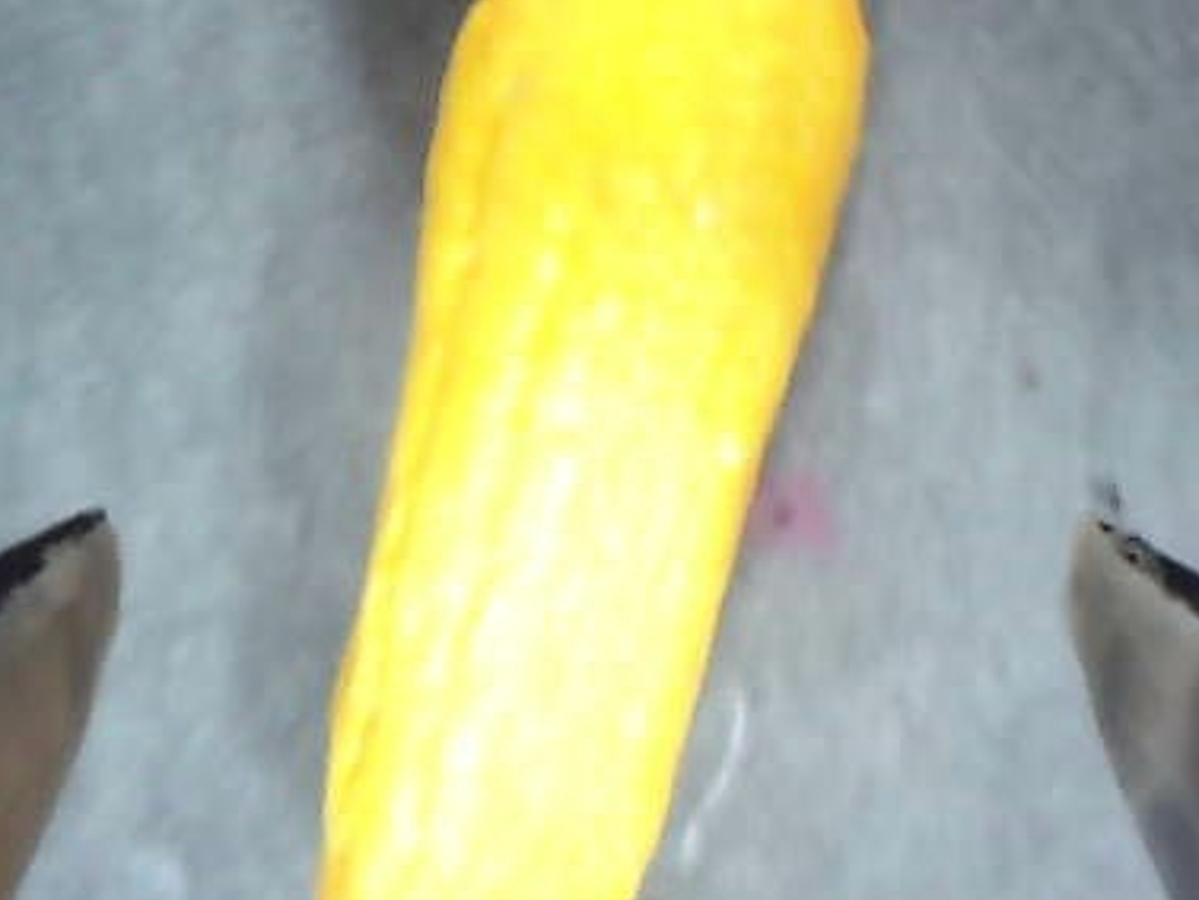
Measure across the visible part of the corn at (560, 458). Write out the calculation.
Physical size: about 3.7 cm
Edge pixels: (396, 427), (752, 496)
Apparent size = sqrt((752 - 396)^2 + (496 - 427)^2) = 363 px
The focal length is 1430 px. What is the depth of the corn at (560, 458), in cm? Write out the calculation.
Distance from the camera = focal length * physical size / apparent size = 1430 * 3.7 / 363 = 14.6 cm
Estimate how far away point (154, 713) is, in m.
0.19
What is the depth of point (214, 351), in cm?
18.2
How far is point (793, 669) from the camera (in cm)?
17.6
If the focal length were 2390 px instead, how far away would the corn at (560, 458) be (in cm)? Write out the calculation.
Distance from the camera = focal length * physical size / apparent size = 2390 * 3.7 / 363 = 24.4 cm
